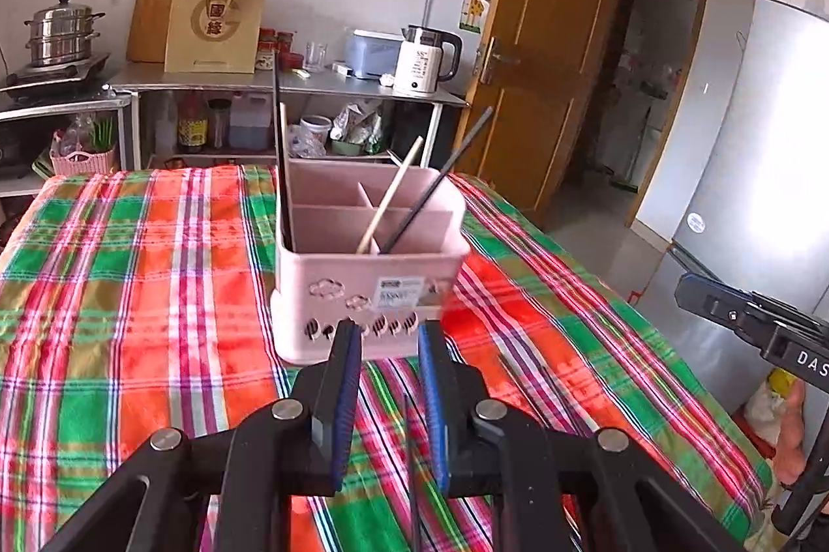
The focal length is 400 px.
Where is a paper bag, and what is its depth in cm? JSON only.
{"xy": [214, 38], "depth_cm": 110.4}
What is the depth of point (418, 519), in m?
0.216
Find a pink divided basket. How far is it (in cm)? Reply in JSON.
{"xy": [323, 283], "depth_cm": 28.5}
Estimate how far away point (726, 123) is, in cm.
76.0
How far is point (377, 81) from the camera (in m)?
1.453
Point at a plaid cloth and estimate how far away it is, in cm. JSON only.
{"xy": [120, 318], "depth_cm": 29.7}
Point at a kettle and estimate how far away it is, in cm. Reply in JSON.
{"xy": [417, 73], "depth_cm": 127.9}
